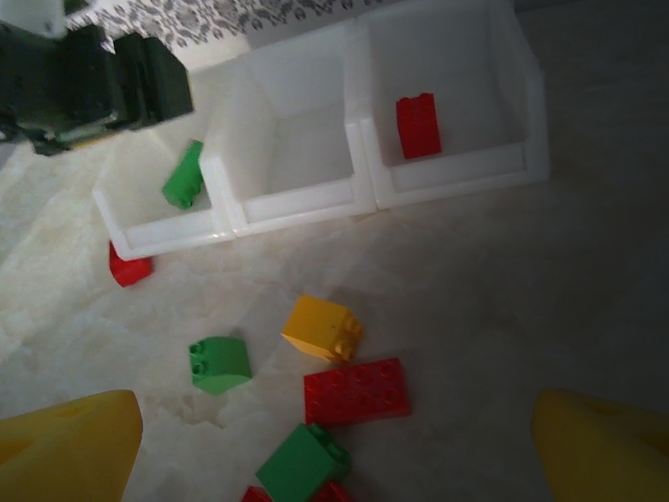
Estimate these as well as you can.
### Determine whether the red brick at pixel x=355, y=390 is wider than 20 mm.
Yes.

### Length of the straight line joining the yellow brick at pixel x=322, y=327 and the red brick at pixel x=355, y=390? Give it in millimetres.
45 mm.

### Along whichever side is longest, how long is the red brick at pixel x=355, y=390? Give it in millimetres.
63 mm.

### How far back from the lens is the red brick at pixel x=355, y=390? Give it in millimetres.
249 mm.

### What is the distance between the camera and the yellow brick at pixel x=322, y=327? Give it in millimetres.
267 mm.

